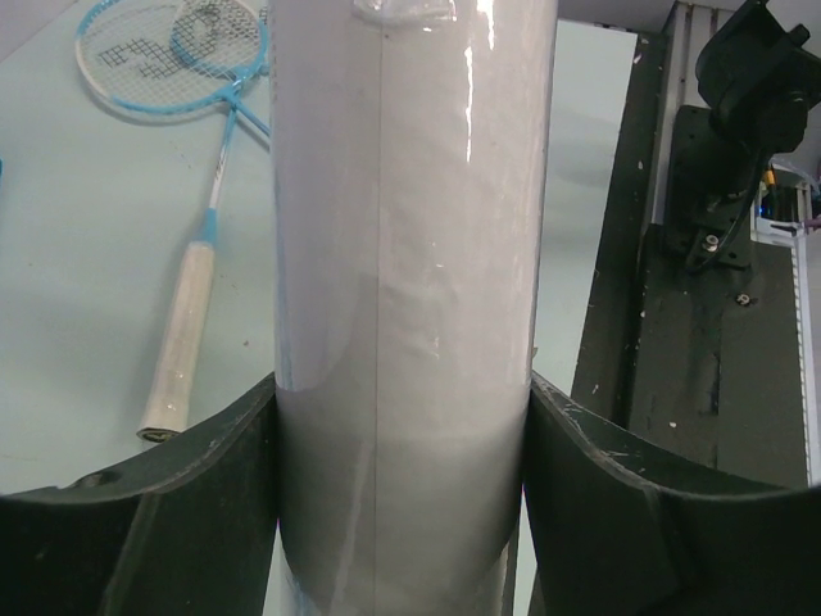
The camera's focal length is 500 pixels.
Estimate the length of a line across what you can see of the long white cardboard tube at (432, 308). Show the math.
Actual size ≈ 5.5 cm
Edge pixels: (277, 308), (534, 308)
Size in pixels = 534 - 277 = 257 px
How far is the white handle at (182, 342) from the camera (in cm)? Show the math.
Actual size ≈ 2.5 cm
Edge pixels: (165, 338), (200, 347)
Size in pixels = sqrt((200 - 165)^2 + (347 - 338)^2) = 36 px
Distance = focal length * actual size / size in pixels = 500 * 2.5 / 36 = 34.7 cm
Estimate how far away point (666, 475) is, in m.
0.07
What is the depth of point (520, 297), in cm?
10.3
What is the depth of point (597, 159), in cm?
49.1
